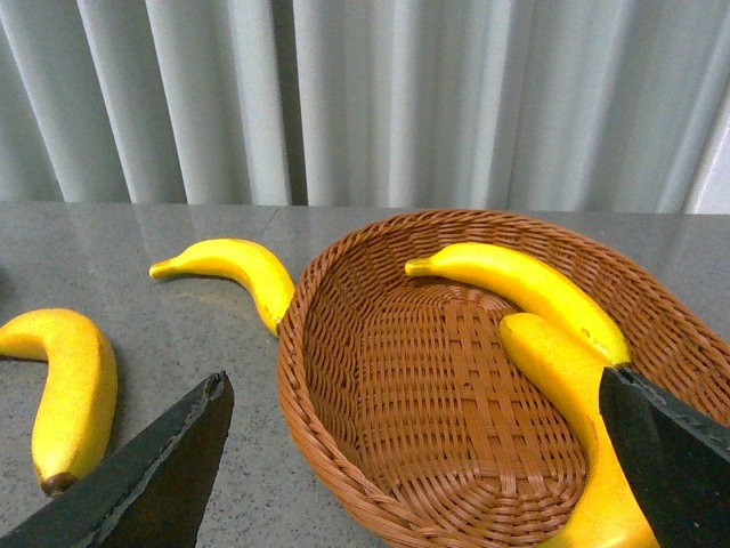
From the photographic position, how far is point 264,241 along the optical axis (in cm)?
54.2

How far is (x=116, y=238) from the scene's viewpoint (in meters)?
0.55

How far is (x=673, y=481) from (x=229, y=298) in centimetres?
39.8

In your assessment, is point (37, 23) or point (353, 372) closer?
point (353, 372)

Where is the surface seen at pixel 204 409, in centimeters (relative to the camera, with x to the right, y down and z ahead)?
(-3.0, 2.4, 8.5)

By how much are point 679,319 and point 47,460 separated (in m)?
0.38

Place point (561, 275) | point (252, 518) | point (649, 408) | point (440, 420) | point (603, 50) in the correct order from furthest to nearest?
point (603, 50), point (561, 275), point (440, 420), point (252, 518), point (649, 408)

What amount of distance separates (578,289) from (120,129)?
595 mm

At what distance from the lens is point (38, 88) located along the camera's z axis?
0.58 metres

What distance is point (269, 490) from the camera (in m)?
0.26

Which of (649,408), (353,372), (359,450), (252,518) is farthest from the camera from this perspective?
(353,372)

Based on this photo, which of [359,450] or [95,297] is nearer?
[359,450]

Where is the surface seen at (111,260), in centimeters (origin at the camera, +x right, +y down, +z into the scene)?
(-28.3, -2.1, 50.2)

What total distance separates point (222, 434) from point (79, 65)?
67.7cm

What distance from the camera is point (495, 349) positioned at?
1.141ft

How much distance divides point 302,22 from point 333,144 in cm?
15.2

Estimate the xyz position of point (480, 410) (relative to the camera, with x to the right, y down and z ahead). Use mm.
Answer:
(75, 85, 294)

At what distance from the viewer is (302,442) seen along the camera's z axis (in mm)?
202

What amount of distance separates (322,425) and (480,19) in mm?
532

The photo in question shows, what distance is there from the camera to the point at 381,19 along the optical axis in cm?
55.1

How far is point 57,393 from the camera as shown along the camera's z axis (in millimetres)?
271

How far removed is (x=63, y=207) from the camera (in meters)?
0.65

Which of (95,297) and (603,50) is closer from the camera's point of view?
(95,297)
